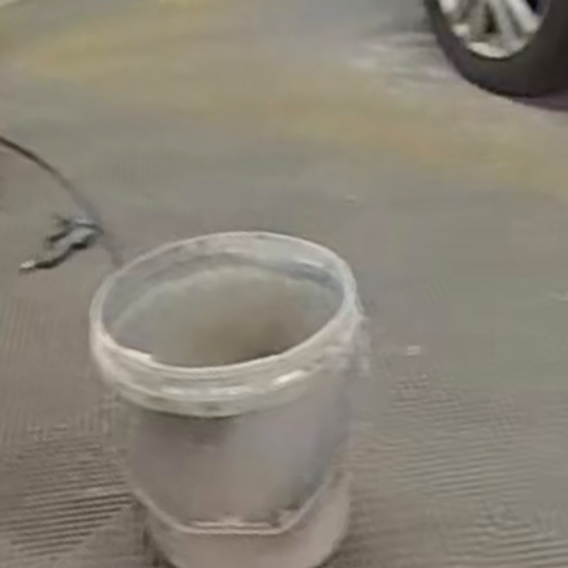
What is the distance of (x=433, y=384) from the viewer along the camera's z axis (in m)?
1.505

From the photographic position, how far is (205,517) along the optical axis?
1093 mm

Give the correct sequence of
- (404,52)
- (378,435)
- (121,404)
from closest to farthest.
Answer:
1. (121,404)
2. (378,435)
3. (404,52)

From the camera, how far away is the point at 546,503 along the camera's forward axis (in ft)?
4.135

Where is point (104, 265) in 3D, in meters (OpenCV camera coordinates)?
(-0.334, -0.033, 1.878)

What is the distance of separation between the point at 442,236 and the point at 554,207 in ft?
0.787

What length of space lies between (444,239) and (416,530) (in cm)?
75.7

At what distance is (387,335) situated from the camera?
160.8cm

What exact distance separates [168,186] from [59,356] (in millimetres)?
713

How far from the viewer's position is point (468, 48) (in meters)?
2.539

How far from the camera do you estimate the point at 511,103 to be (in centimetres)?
228.5

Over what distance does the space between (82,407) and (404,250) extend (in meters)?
0.700

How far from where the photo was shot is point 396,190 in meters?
2.069

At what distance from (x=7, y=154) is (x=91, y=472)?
1047mm

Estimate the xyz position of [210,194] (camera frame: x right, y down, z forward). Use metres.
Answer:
(-0.155, -0.182, 2.129)

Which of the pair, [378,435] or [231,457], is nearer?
[231,457]

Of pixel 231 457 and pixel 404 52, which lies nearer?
pixel 231 457

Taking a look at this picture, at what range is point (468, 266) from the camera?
5.902 ft

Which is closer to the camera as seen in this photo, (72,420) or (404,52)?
(72,420)

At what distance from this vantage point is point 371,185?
2073mm

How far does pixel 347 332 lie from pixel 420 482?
35.6 centimetres

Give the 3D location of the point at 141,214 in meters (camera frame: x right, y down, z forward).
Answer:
(-0.284, -0.135, 2.017)

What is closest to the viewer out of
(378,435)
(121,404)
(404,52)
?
(121,404)
